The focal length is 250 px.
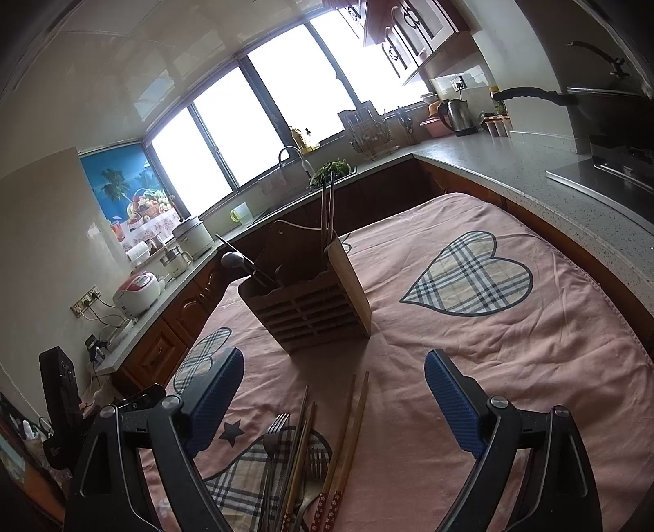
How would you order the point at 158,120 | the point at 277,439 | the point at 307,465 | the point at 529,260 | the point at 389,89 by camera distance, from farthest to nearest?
the point at 158,120 > the point at 389,89 > the point at 529,260 > the point at 277,439 > the point at 307,465

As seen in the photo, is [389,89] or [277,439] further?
[389,89]

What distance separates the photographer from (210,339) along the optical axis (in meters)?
0.57

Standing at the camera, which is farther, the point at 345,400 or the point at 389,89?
the point at 389,89

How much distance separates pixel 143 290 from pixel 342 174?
1410mm

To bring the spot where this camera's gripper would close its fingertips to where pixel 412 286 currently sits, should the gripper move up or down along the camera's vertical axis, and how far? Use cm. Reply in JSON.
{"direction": "up", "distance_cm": 2.8}

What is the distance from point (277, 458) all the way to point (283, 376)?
0.13m

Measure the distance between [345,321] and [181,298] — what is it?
1.26 meters

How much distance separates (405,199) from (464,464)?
1395 mm

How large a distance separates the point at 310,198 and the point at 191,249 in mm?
1003

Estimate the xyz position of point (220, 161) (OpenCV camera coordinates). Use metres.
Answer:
(-1.061, -1.124, 2.021)

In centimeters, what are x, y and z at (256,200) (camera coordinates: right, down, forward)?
(-65.2, -68.4, 201.0)

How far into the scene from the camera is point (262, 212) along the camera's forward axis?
1.98 m

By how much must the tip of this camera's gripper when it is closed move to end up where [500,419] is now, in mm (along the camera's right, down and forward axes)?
(53, 8, -71)

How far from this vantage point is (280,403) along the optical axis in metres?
0.31

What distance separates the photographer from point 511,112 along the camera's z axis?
56.2cm

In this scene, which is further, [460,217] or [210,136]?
[210,136]

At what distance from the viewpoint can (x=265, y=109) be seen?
5.788ft

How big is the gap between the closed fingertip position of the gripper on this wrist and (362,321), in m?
0.21

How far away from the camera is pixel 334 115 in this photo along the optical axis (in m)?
1.77

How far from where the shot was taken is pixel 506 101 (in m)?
0.55

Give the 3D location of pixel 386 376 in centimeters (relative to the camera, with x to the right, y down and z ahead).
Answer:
(6.3, 11.0, 27.1)

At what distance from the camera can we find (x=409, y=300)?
364 millimetres

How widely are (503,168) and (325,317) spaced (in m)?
0.57

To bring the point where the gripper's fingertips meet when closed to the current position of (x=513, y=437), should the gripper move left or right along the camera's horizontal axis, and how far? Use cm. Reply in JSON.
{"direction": "right", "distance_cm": 5.3}

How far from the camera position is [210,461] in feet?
0.83

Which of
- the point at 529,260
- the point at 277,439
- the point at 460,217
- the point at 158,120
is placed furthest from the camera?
the point at 158,120
